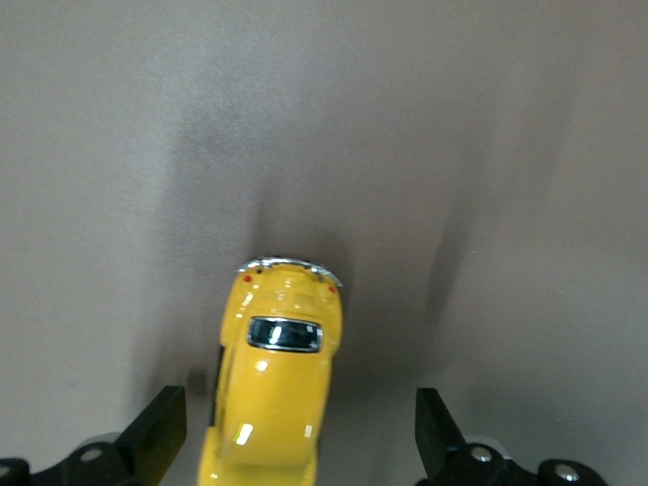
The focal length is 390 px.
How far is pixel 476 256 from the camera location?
0.171 meters

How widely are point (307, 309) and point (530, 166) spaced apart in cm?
11.4

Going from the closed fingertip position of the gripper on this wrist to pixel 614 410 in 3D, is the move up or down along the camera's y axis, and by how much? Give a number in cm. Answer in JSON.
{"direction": "down", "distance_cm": 1.9}

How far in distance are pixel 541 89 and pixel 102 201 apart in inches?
7.19

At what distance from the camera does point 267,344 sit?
13.3 cm

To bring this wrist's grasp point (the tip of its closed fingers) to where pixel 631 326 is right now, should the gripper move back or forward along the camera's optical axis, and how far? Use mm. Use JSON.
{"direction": "forward", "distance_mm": 24}

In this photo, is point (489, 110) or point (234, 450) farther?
point (489, 110)

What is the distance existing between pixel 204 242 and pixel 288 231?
3.3 centimetres

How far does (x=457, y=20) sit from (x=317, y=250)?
0.353 feet

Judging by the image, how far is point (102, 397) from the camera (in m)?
0.159

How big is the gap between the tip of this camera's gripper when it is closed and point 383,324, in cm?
4.5

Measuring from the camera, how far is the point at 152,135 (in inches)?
5.76

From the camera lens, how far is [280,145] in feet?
0.503

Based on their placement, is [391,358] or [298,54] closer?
[298,54]

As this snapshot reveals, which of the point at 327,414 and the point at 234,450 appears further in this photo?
the point at 327,414

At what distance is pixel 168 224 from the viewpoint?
152 mm

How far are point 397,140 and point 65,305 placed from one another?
0.480 feet

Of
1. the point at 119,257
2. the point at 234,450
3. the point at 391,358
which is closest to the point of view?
the point at 234,450

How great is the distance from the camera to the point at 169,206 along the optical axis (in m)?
0.151

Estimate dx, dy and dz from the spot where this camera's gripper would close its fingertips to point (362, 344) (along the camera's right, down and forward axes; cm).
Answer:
(2.6, -2.0, 0.7)

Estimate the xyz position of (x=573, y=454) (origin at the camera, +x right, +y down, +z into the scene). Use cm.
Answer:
(12.3, 10.4, 19.5)

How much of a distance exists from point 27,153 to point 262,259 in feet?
0.306

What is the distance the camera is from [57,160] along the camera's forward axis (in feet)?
0.470

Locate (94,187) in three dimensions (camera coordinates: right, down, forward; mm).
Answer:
(-87, -22, 146)

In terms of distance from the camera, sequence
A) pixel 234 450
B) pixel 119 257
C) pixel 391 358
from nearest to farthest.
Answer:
pixel 234 450 < pixel 119 257 < pixel 391 358

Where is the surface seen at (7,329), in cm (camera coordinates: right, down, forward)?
(-12.3, 3.2, 15.0)

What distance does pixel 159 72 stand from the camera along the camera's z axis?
143mm
